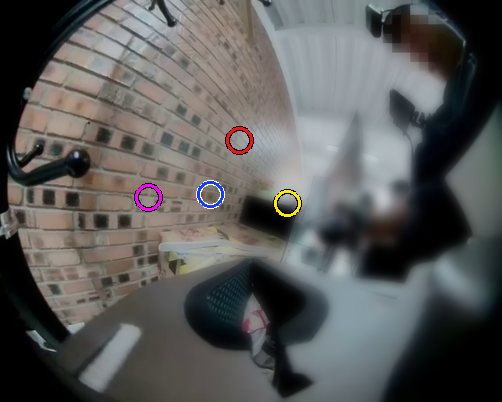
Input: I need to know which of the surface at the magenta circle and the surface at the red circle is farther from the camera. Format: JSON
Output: {"result": "surface at the red circle"}
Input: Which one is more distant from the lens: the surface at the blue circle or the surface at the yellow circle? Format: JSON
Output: {"result": "surface at the yellow circle"}
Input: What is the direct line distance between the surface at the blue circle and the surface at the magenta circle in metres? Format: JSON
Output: {"result_m": 0.308}
